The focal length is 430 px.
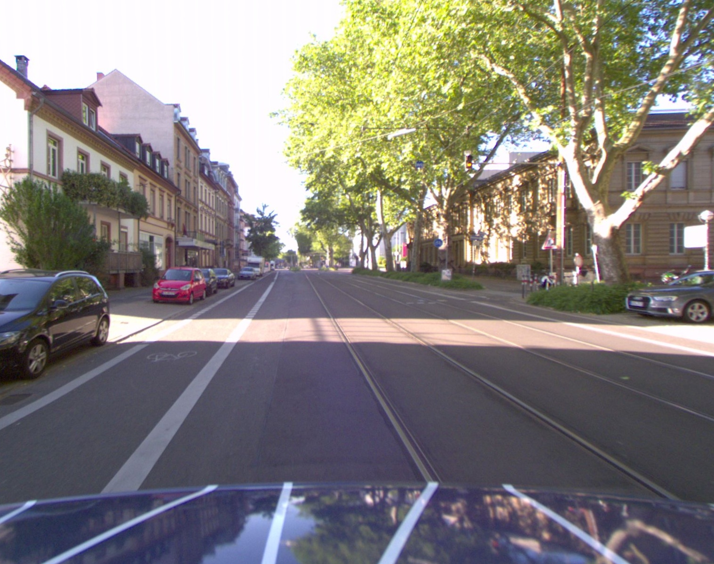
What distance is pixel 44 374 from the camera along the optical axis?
631 cm

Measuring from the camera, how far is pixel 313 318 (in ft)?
42.7

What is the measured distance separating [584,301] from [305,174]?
26732 mm

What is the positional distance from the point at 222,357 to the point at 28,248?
1283cm

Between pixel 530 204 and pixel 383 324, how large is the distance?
3462 centimetres

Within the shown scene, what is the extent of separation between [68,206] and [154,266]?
10.8 metres

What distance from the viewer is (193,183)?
4332 cm

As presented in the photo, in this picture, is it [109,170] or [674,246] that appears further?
[674,246]

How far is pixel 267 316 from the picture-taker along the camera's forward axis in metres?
13.7

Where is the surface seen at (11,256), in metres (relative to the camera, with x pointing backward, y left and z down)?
(-14.82, 13.61, -0.97)

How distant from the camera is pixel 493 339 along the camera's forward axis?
32.4 feet

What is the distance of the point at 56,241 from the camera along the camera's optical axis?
48.0ft

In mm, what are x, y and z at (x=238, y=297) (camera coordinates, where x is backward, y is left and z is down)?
(-21416, 6206, 813)

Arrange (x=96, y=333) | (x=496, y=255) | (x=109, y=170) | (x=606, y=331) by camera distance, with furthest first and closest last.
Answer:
(x=496, y=255), (x=109, y=170), (x=606, y=331), (x=96, y=333)

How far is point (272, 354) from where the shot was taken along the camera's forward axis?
7818 millimetres

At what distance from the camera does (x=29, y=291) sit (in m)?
6.48

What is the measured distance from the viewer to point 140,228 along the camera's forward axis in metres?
23.9

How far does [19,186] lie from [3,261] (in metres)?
3.00

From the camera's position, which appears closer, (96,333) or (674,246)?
(96,333)

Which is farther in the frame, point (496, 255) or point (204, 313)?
point (496, 255)

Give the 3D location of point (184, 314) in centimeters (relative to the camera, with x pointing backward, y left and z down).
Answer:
(-1474, 630, 119)

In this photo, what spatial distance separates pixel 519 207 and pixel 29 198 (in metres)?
40.6

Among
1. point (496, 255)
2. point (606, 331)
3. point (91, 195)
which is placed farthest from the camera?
point (496, 255)
